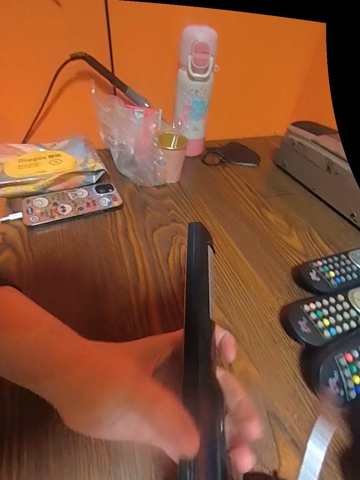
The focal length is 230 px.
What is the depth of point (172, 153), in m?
0.424
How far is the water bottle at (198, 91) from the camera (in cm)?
45.5
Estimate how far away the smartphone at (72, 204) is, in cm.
39.0
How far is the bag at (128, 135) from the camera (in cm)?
44.1
